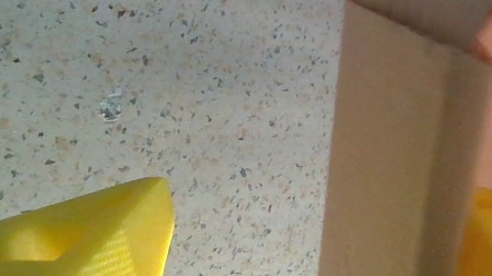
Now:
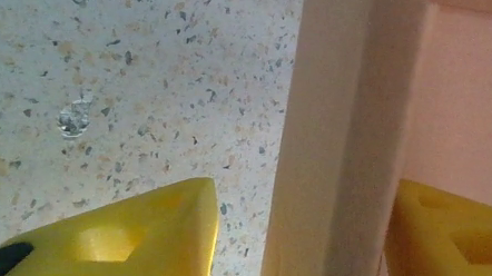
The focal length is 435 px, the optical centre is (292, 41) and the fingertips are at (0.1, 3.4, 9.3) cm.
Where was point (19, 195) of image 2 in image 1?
[79, 163]
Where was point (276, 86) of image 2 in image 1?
[278, 69]
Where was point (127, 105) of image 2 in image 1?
[149, 95]
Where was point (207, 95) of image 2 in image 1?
[215, 82]
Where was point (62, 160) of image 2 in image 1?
[106, 138]
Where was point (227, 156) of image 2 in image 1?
[240, 129]
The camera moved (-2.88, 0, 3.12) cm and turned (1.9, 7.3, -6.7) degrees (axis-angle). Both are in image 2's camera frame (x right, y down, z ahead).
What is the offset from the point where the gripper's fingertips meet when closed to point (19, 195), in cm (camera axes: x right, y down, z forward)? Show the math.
Same point in image 1: (79, 163)
Lens distortion: small
With the camera's turn undone = (79, 163) rotated by (-1.9, -7.3, 6.7) degrees = (-12, 157)
Shift in y = 157 - 195 = -38 px
Pixels from centre = 157 - 41 = 116 px
Depth = (focal length * move down - pixels from centre * move ahead) / shift = (435 * 0 - 116 * 3.12) / (-38) = (0 - 361.92) / (-38) = -361.92 / (-38) = 9.5 cm
Right of the camera = (x - centre x) * depth / focal length = (19 - 292) * 9.5 / 435 = -6.0 cm
Down from the camera = (y - centre y) * depth / focal length = (195 - 41) * 9.5 / 435 = 3.4 cm
Offset = (right, down, depth) - fingertips = (-6.0, 3.4, 9.5) - (0.1, 3.4, 9.3) = (-6.1, 0.0, 0.2) cm
Between the fingers? no
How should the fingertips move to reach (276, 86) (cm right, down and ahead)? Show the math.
Same point in image 1: (278, 69)
Lens distortion: small
With the camera's turn undone = (278, 69) rotated by (-1.9, -7.3, 6.7) degrees = (218, 79)
Shift in x = 218 - 276 = -58 px
Pixels from centre = 218 - 292 = -74 px
Depth = (focal length * move right - pixels from centre * move ahead) / shift = (435 * (-2.88) - (-74) * 3.12) / (-58) = (-1252.8 - (-230.88)) / (-58) = -1021.92 / (-58) = 17.6 cm
Right of the camera = (x - centre x) * depth / focal length = (276 - 292) * 17.6 / 435 = -0.6 cm
Down from the camera = (y - centre y) * depth / focal length = (86 - 41) * 17.6 / 435 = 1.8 cm
Offset = (right, down, depth) - fingertips = (-0.6, 1.8, 17.6) - (0.1, 3.4, 9.3) = (-0.7, -1.6, 8.3) cm
Between the fingers? no
